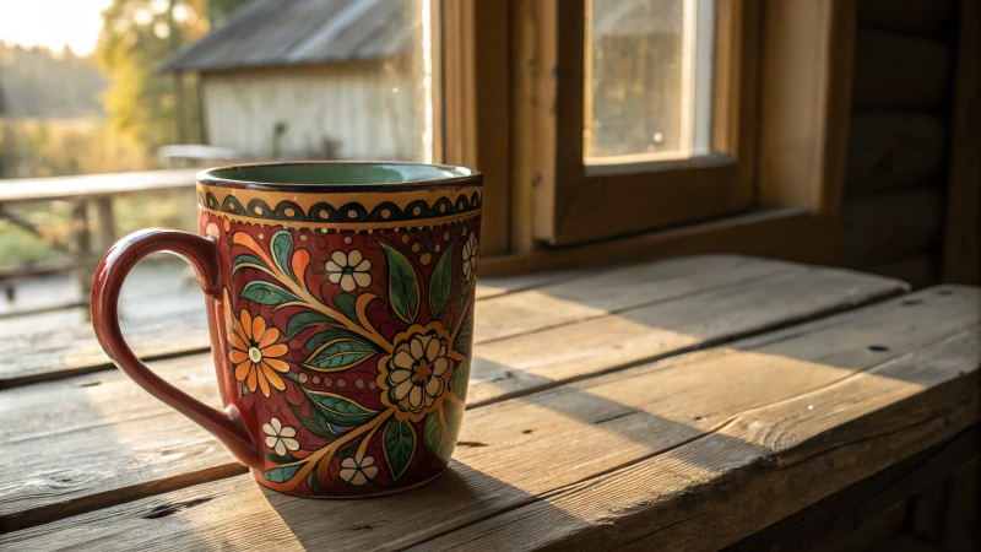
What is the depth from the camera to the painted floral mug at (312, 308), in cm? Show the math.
Edges: (93, 328), (474, 328)
Physical span across the line of sight ≈ 17.4 cm
Span in pixels = 474 − 93 = 381 px
Focal length ≈ 840 px
Distance = focal length × physical span / span in pixels = 840 × 17.4 / 381 = 38.4 cm
